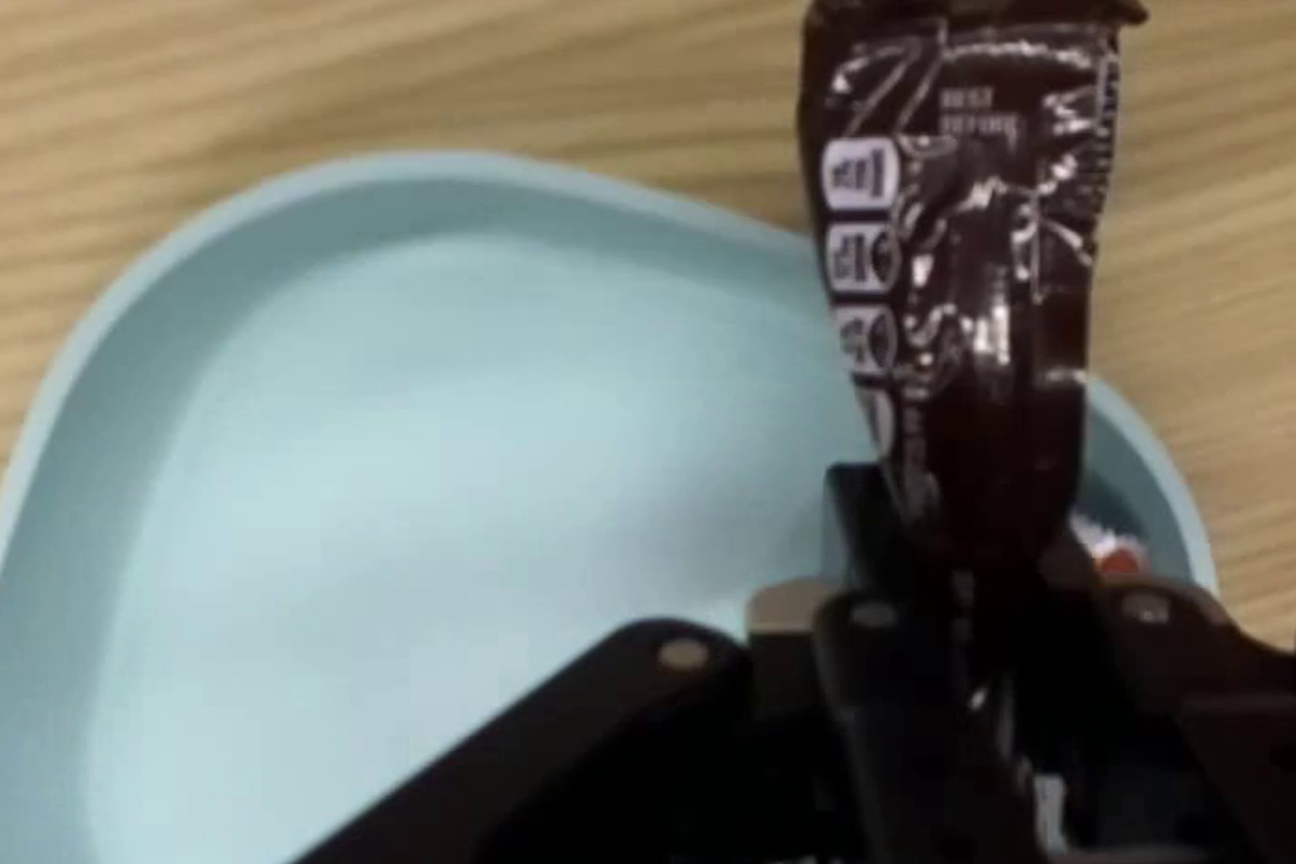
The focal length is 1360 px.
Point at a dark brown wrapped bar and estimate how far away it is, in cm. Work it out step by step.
Location: (974, 260)
Edges: (816, 237), (1093, 275)
Span in pixels = √((1093 - 816)² + (275 - 237)²) = 280 px
Actual span ≈ 2.9 cm
Depth = focal length · actual span / span in pixels = 1360 · 2.9 / 280 = 14.1 cm
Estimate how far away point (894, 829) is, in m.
0.091
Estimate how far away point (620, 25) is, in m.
0.205
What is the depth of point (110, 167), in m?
0.203
